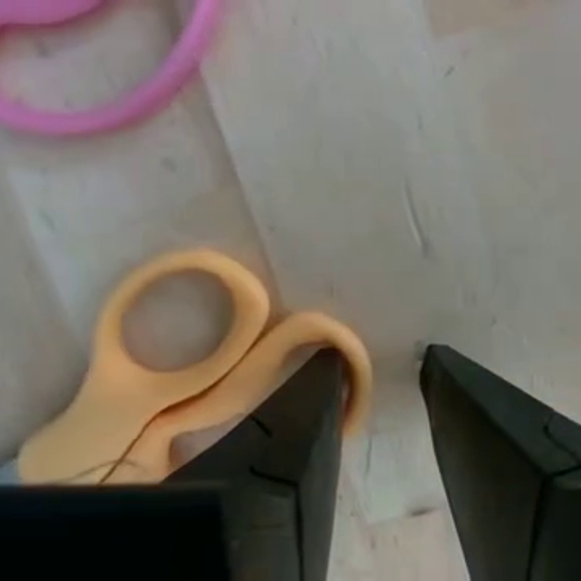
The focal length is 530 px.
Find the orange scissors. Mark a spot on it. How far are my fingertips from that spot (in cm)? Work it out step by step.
Where the fingertips would meet: pixel (397, 377), depth ≈ 10.9 cm
Orange scissors: pixel (139, 405), depth ≈ 10.1 cm
Forward = object depth − fingertip depth = 10.1 − 10.9 = -0.8 cm
Right of the fingertips ≈ -5.0 cm
Down from the fingertips ≈ 0.4 cm
Straight-line distance = √(forward² + right² + down²) = √((-0.8)² + (-5.0)² + 0.4²) = 5.1 cm
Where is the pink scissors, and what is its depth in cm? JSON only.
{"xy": [134, 105], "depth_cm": 9.3}
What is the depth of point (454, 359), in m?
0.095
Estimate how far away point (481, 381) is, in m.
0.087
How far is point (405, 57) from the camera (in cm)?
8.9
